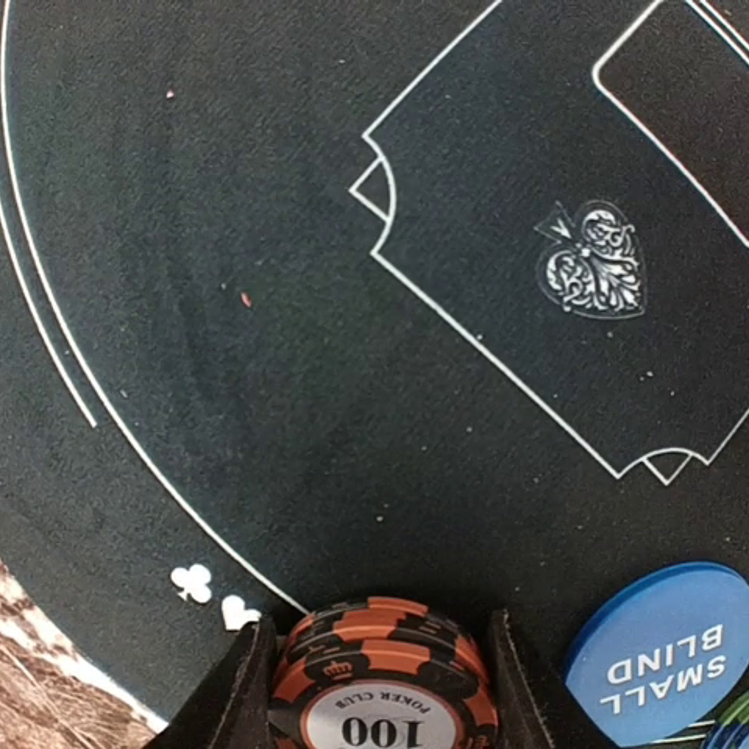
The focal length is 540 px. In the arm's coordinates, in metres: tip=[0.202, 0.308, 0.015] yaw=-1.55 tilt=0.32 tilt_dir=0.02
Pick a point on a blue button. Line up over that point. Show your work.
Blue button: at (668, 646)
Spot straight below the gripper: (381, 646)
Gap right in the image ≈ 0.060 m
Gap up in the image ≈ -0.004 m
Image right, in the arm's axes = (cos(yaw), sin(yaw)) = (cos(-1.55), sin(-1.55)) = (0.021, -1.000)
Image up, in the arm's axes = (-sin(yaw), cos(yaw)) = (1.000, 0.021)
Move = gap right · image right + gap up · image up = 0.060 · (0.021, -1.000) + (-0.004) · (1.000, 0.021) = (-0.003, -0.060) m
Target = tip + move = (0.202, 0.308) + (-0.003, -0.060) = (0.199, 0.248) m
Length of the move = √((-0.003)² + (-0.060)²) = 0.060 m
Already lined up (within 0.02 m)? 0.060 ≥ 0.02, so no
